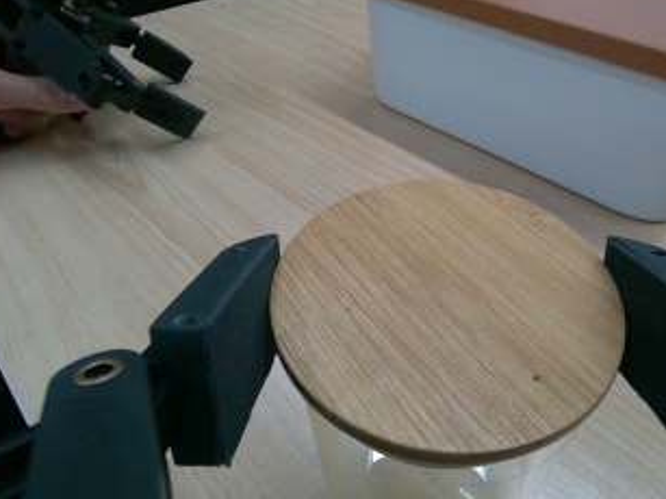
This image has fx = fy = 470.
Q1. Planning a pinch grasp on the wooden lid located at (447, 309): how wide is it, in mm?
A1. roughly 55 mm

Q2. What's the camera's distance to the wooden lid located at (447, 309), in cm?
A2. It's roughly 7.5 cm from the lens.

